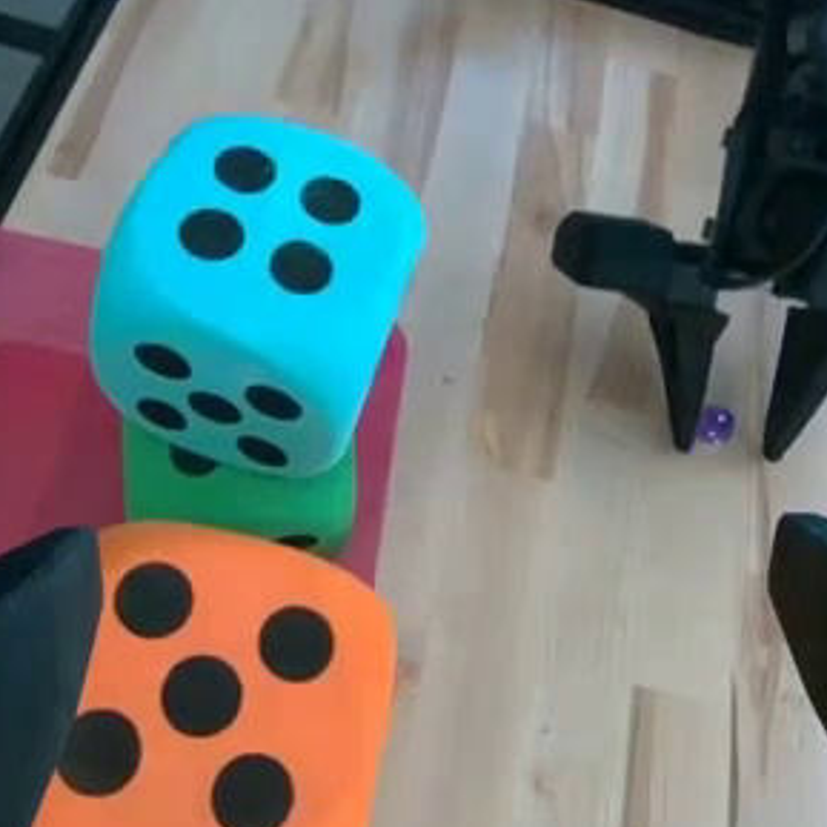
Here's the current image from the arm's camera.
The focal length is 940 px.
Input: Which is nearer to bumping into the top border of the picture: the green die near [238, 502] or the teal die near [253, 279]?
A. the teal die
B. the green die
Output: A
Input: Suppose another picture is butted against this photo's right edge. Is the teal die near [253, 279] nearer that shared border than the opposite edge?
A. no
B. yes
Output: A
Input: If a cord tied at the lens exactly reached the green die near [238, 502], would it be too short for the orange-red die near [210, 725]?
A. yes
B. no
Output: B
